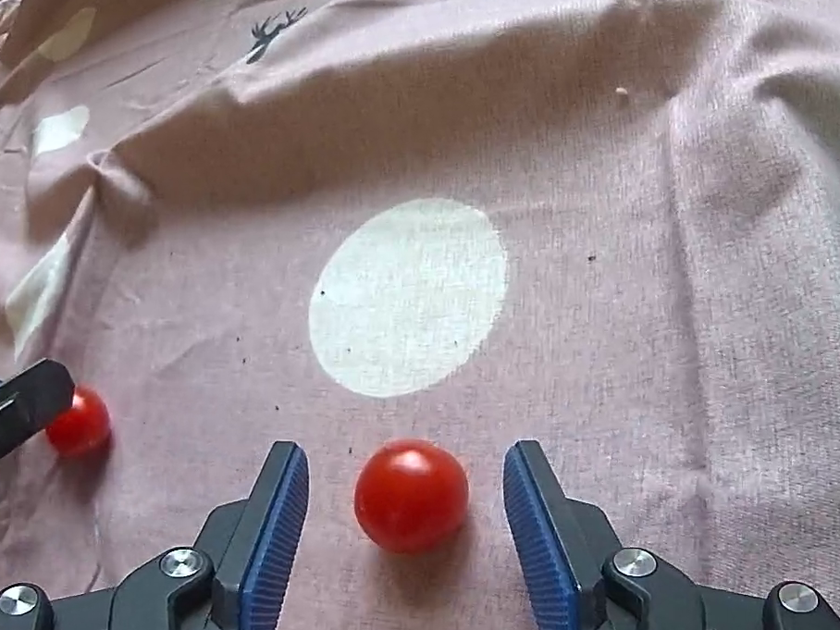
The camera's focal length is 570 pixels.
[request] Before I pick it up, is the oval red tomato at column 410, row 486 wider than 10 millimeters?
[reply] Yes
